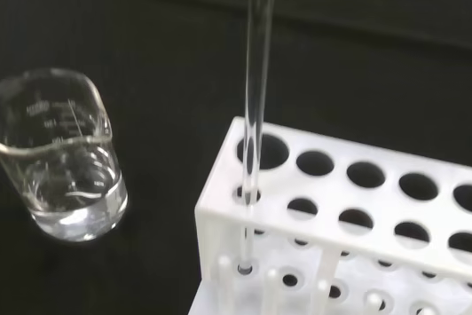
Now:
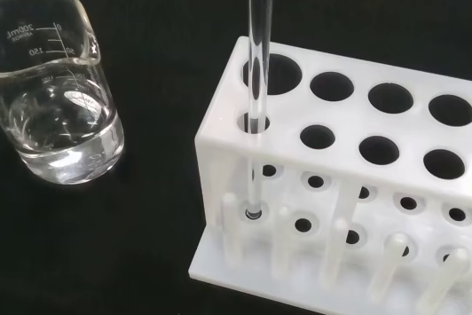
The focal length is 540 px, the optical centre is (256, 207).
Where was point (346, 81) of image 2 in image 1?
[328, 159]
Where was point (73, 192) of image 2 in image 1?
[78, 248]
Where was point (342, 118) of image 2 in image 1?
[324, 191]
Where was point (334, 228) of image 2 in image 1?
[317, 288]
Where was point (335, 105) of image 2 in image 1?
[318, 179]
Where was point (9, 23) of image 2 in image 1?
[28, 98]
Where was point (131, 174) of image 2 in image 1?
[133, 231]
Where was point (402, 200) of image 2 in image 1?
[379, 257]
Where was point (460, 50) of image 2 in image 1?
[431, 118]
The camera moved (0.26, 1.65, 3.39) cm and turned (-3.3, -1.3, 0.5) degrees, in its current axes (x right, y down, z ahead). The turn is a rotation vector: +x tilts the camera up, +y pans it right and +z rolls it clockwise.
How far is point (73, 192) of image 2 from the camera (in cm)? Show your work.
In image 1: (78, 248)
Lens distortion: small
Corrected for the turn = (78, 248) rotated by (3.3, 1.3, -0.5) degrees = (92, 218)
Parallax in y = 218 - 192 = 26 px
Pixels from centre = 218 - 207 = 11 px
Depth = (focal length · move down - pixels from centre · move ahead) / parallax = (540 · 1.65 - 11 · 3.39) / 26 = (891 - 37.29) / 26 = 853.71 / 26 = 32.8 cm
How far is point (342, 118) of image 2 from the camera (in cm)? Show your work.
In image 1: (324, 191)
Lens distortion: small
Corrected for the turn = (324, 191) rotated by (3.3, 1.3, -0.5) degrees = (336, 159)
Parallax in y = 159 - 118 = 41 px
Pixels from centre = 159 - 207 = -48 px
Depth = (focal length · move down - pixels from centre · move ahead) / parallax = (540 · 1.65 - (-48) · 3.39) / 41 = (891 - (-162.72)) / 41 = 1053.72 / 41 = 25.7 cm
